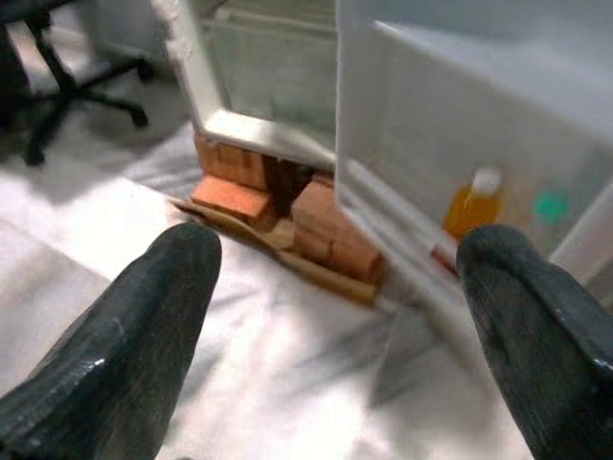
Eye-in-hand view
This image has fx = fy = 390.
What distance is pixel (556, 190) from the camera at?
Approximately 398 mm.
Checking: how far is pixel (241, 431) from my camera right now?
Approximately 746 mm.
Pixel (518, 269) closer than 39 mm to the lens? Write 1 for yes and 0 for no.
0
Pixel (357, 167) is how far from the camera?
Approximately 604 mm.
